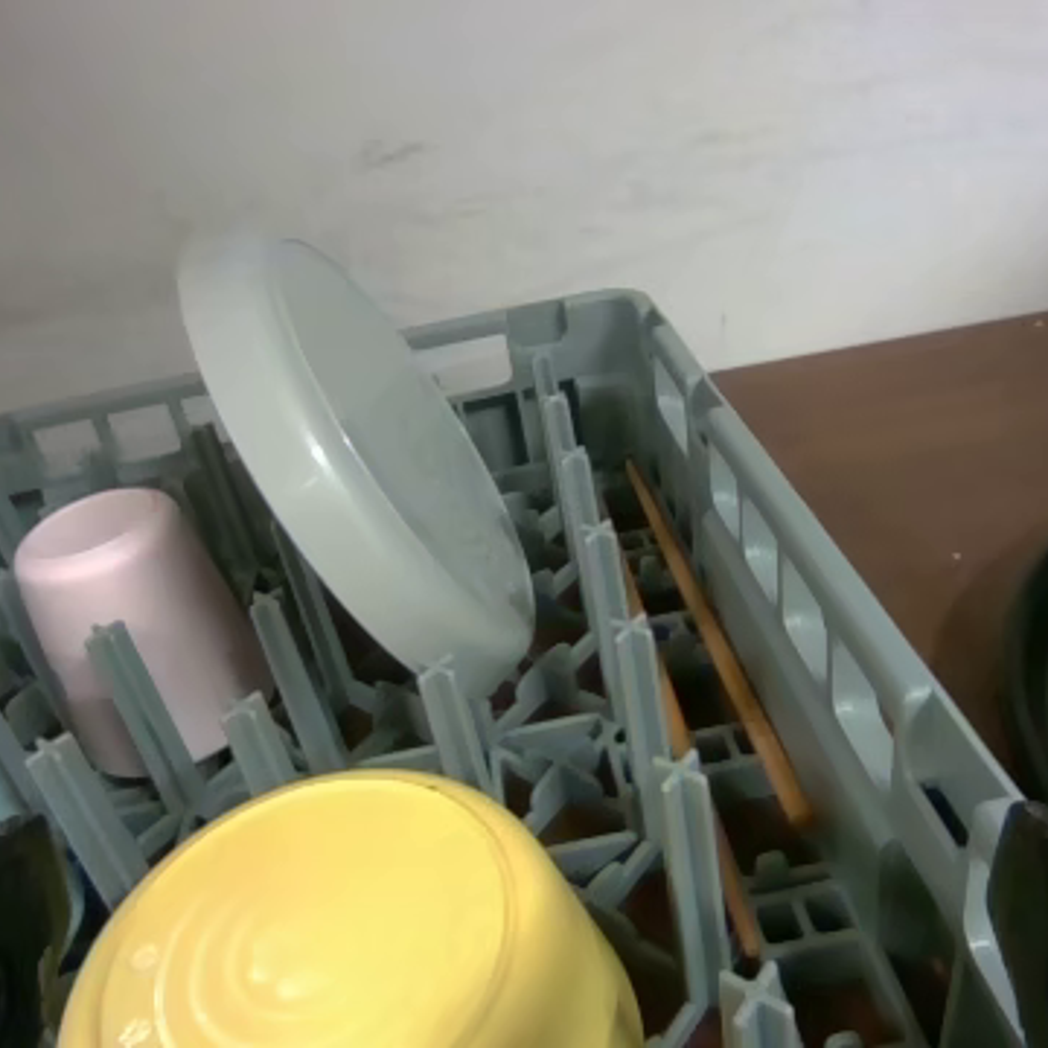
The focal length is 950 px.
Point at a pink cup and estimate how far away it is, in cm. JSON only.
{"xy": [114, 566], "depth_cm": 30.0}
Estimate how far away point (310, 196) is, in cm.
55.5
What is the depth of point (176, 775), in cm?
31.9
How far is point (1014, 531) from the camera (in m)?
0.41
